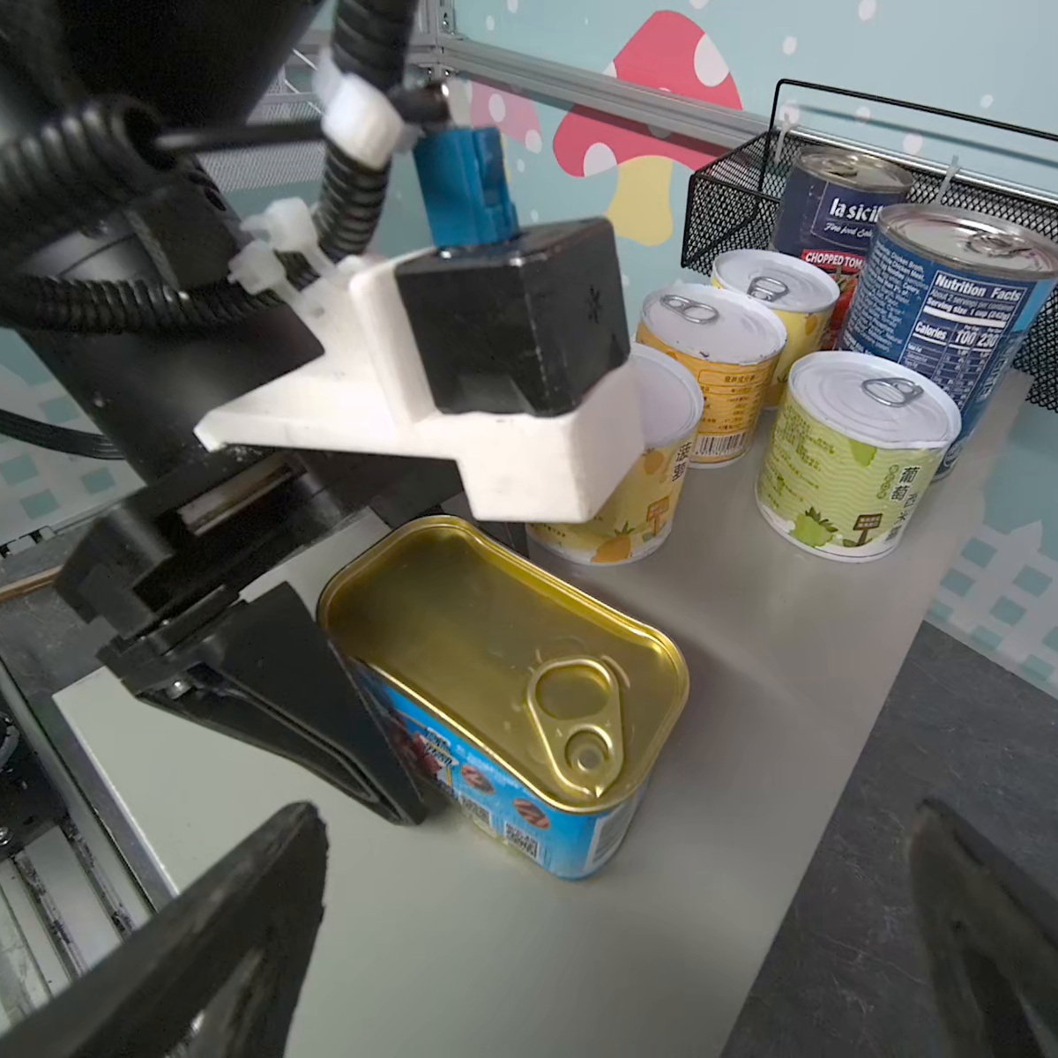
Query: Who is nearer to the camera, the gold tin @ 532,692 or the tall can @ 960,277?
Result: The gold tin is nearer the lens.
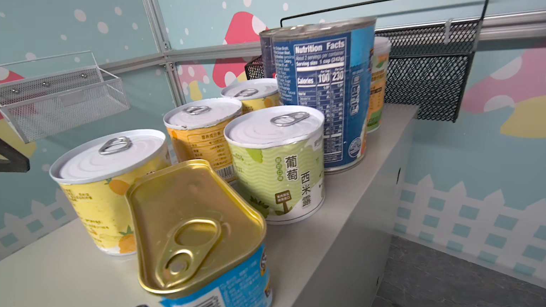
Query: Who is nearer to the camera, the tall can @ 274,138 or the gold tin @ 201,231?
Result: The gold tin is nearer the lens.
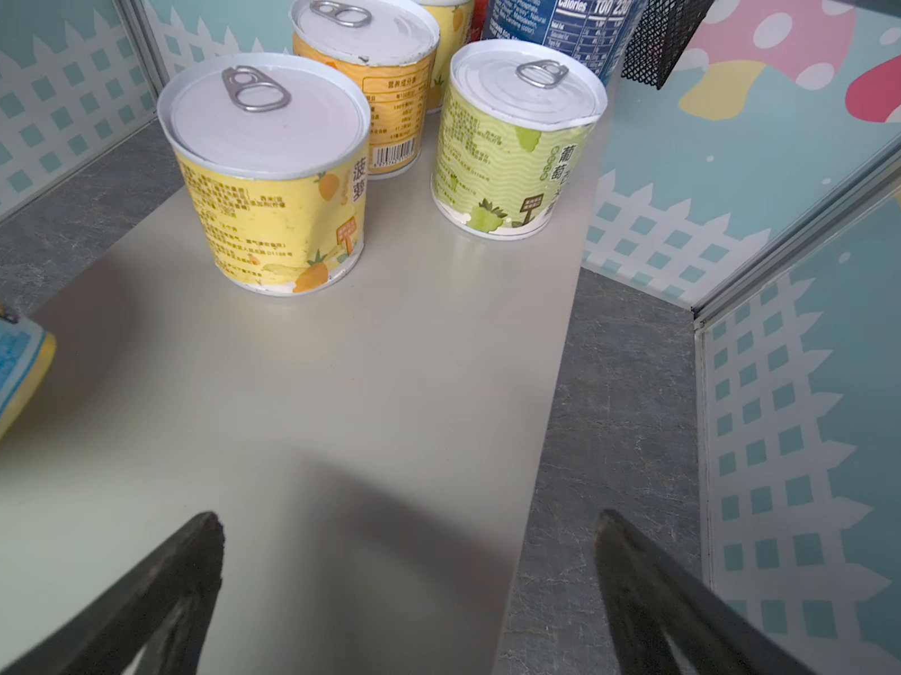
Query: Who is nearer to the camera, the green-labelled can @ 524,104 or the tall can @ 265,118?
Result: The tall can is nearer the lens.
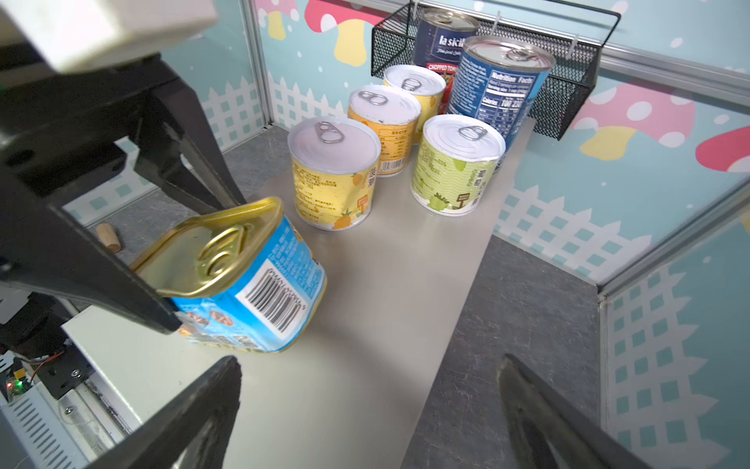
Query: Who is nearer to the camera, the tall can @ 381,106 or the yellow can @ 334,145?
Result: The yellow can is nearer the lens.
